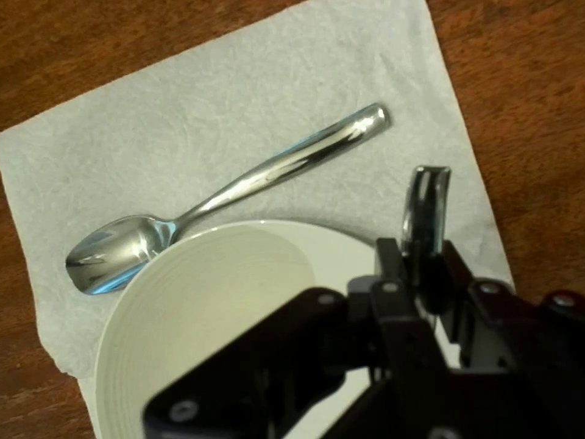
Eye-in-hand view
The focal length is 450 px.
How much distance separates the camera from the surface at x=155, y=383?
28.0 centimeters.
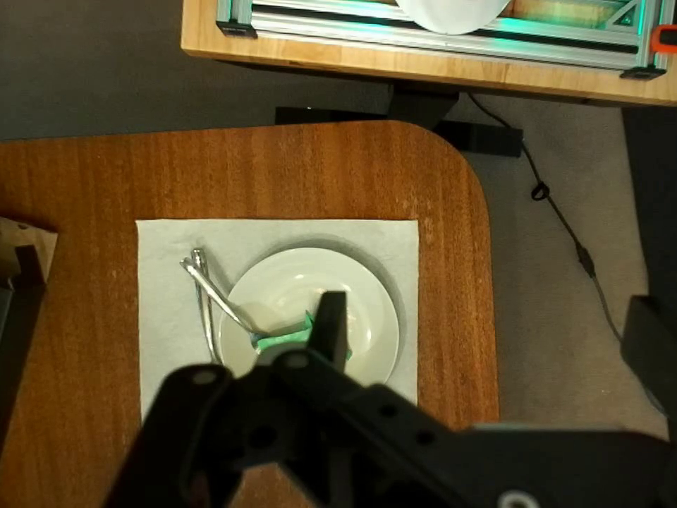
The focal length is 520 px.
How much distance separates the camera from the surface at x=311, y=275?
65.0 centimeters.
